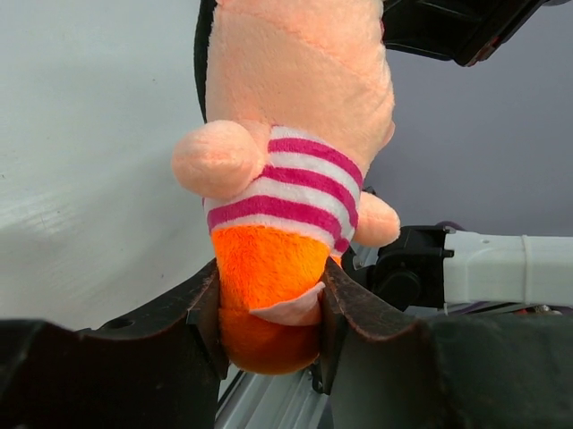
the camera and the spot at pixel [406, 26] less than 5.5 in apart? No.
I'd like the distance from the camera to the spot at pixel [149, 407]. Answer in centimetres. 6.4 cm.
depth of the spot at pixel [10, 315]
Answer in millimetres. 196 mm.
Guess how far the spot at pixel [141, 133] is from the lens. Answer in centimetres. 31.5 cm.
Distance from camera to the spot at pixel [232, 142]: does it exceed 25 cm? No.
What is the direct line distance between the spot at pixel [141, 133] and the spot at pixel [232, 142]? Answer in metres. 0.245 m.
